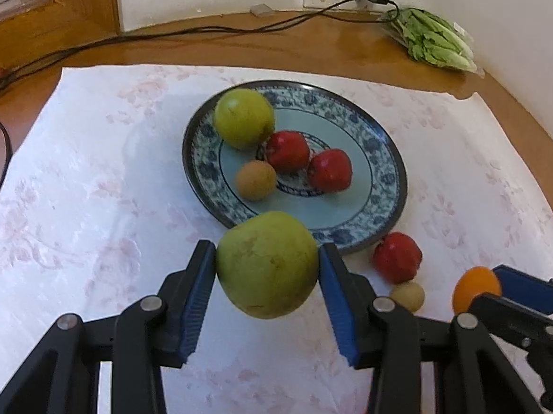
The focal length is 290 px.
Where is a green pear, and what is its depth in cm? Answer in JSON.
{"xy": [267, 265], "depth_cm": 10.2}
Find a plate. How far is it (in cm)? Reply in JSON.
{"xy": [385, 154], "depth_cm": 23.7}
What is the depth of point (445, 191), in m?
0.24
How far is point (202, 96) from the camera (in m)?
0.27
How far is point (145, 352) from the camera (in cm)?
5.7
